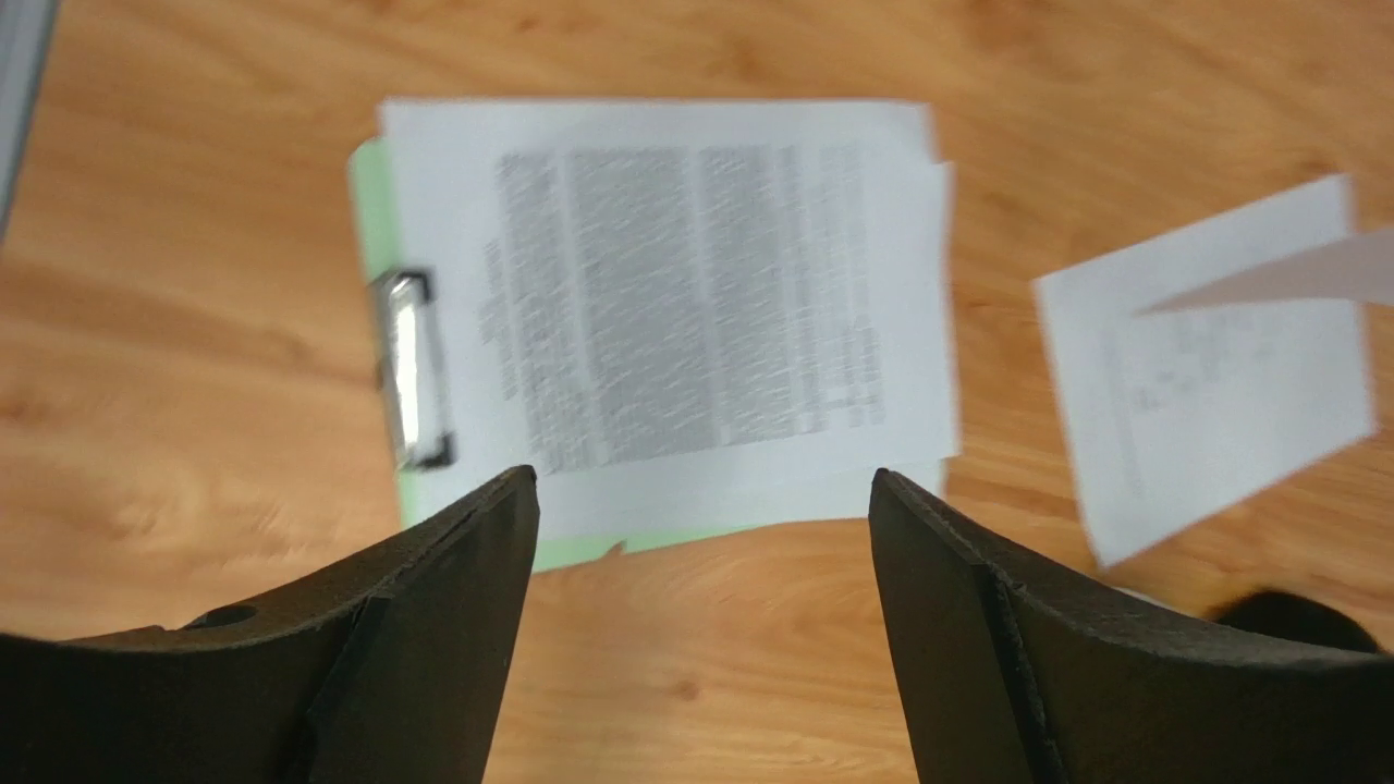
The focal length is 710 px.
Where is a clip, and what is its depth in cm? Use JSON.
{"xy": [410, 368], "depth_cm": 34.4}
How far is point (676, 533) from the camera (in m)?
0.393
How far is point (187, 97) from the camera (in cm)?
30.6
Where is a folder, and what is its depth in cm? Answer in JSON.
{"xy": [368, 212], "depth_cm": 33.2}
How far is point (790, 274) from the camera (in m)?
0.399
